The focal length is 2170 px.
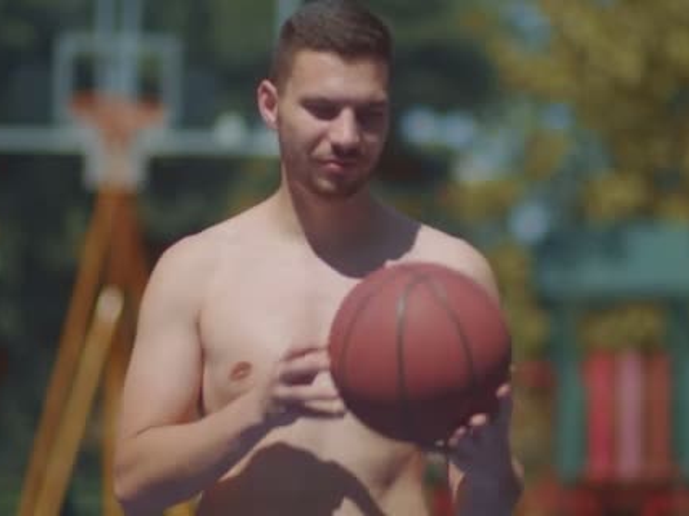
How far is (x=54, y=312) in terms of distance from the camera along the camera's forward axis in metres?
38.0

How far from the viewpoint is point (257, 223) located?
5245 mm

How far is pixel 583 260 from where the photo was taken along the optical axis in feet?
63.9

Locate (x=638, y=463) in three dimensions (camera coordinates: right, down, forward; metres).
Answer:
(2.57, 1.80, 18.96)

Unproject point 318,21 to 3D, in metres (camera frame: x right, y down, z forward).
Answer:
(-0.06, -0.53, 4.91)

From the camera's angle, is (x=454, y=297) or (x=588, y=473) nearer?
(x=454, y=297)

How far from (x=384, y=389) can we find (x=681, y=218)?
22075 mm

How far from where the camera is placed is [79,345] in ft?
59.3

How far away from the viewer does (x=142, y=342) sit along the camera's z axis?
4981 mm

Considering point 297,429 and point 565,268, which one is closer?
point 297,429

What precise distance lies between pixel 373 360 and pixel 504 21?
81.6ft

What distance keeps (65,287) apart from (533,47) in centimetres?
1277

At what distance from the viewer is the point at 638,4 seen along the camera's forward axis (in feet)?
87.4

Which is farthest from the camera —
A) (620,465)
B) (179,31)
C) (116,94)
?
(179,31)

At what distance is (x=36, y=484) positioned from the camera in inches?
643

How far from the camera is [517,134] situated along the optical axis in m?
28.8

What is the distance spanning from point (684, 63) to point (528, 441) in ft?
16.8

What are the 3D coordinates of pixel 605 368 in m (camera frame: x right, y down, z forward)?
(2.31, 0.98, 19.17)

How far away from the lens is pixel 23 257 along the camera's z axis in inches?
1505

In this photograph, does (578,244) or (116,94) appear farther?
(116,94)

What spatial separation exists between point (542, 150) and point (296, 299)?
23.2 metres

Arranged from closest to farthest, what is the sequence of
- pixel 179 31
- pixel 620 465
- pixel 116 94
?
pixel 620 465 → pixel 116 94 → pixel 179 31

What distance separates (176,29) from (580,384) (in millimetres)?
13756
